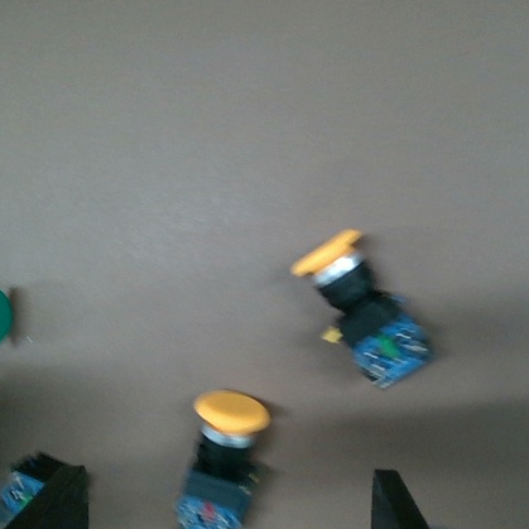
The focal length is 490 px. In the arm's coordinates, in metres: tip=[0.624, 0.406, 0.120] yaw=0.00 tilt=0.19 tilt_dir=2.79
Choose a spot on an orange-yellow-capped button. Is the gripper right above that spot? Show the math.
Orange-yellow-capped button: at (231, 413)
Spot straight below the gripper: (283, 395)
Error right in the picture: about -0.025 m
Error up in the picture: about -0.004 m
Picture right, in the arm's axes = (cos(yaw), sin(yaw)) = (cos(0.00), sin(0.00)) = (1.000, 0.000)
Picture up, in the arm's axes = (-sin(yaw), cos(yaw)) = (0.000, 1.000)
Move = error right * picture right + error up * picture up = -0.025 * (1.000, 0.000) + (-0.004) * (0.000, 1.000) = (-0.025, -0.004) m
Goal = tip + move = (0.624, 0.406) + (-0.025, -0.004) = (0.599, 0.402) m
Distance to move = sqrt((-0.025)^2 + (-0.004)^2) = 0.025 m
Lined up (within 0.02 m)? 0.025 >= 0.02, so no
